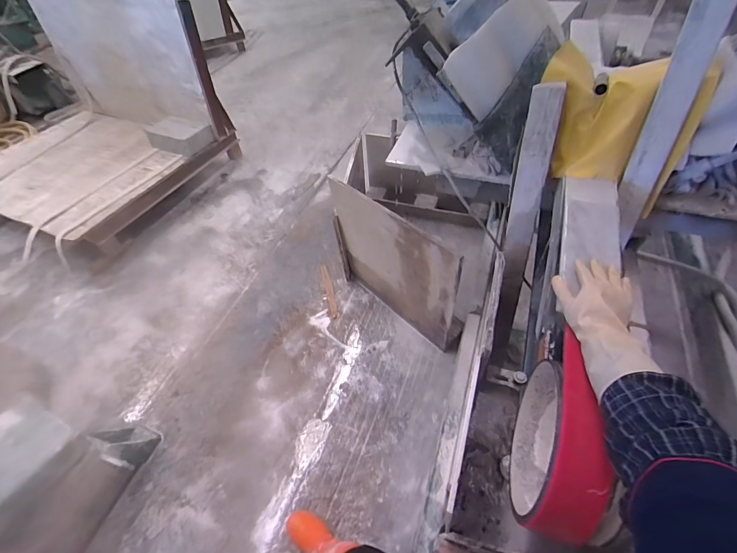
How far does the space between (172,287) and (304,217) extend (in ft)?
2.450

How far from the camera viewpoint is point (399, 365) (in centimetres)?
133.0

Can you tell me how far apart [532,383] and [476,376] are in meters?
0.112

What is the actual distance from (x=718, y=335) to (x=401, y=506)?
110.7 cm

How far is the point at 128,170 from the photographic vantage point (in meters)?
1.836

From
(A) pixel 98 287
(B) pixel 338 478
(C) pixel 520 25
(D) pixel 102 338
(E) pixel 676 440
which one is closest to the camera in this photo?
(E) pixel 676 440

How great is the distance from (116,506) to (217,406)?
1.287 feet

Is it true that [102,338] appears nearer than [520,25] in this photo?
No

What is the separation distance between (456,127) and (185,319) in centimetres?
136.8

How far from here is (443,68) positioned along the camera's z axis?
2.408ft

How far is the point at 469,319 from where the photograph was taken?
121.4 cm

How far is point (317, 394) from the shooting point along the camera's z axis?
1.286 metres

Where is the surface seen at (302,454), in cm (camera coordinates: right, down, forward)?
(-22.5, 60.9, 116.0)

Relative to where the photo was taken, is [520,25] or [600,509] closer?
[600,509]

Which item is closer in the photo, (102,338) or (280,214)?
(102,338)

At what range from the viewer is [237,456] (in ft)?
3.859

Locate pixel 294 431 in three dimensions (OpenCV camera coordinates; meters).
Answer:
(-0.264, 0.551, 1.206)

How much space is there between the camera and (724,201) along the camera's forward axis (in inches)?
29.23

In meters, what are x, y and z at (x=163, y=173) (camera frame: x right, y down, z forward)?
(-1.090, -0.548, 1.806)

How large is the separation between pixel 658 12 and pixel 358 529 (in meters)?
2.630

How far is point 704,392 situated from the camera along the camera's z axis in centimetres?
110.5

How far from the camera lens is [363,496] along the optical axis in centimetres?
108.6

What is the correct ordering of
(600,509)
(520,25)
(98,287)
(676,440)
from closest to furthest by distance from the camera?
(676,440), (600,509), (520,25), (98,287)
